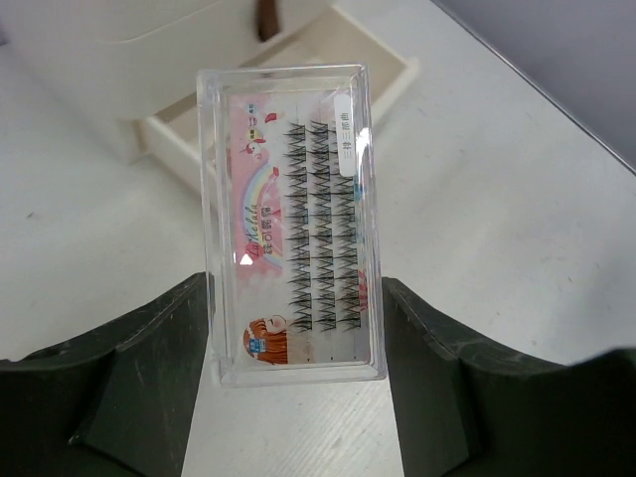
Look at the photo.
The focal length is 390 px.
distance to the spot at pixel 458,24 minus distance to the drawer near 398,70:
158 millimeters
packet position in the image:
292,219
